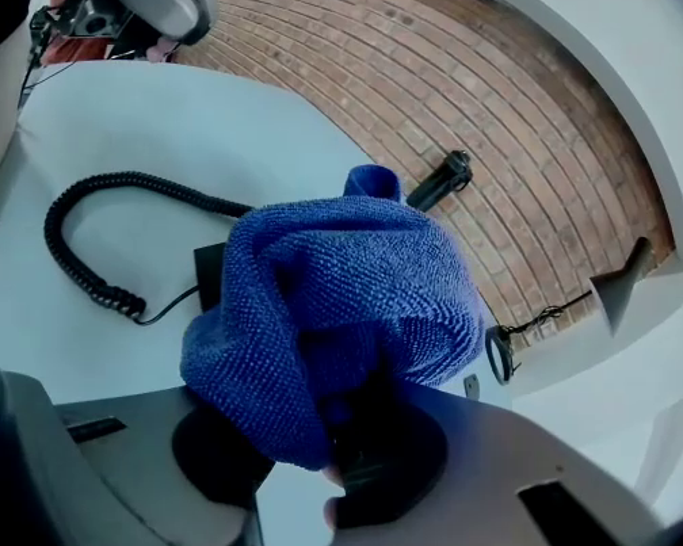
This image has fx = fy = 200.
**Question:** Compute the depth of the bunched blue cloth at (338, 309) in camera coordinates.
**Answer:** 6.8 cm

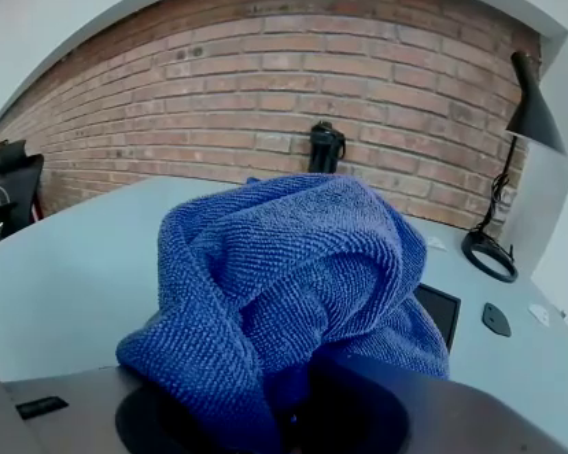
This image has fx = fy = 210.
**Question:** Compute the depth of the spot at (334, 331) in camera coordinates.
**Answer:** 7.7 cm

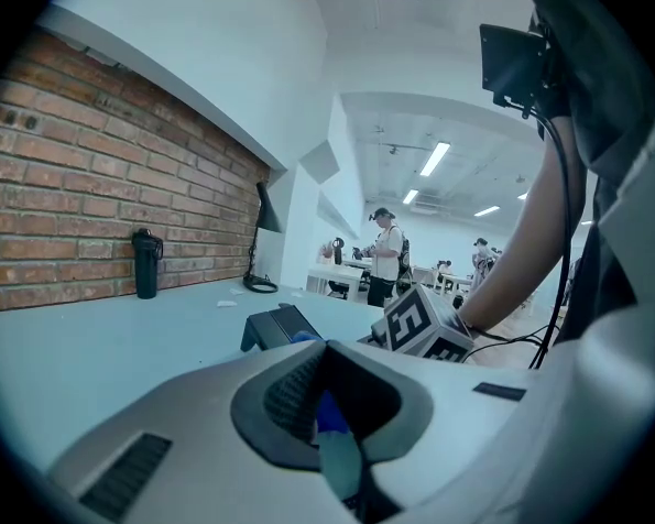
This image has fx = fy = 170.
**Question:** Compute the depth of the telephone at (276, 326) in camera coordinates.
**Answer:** 29.4 cm

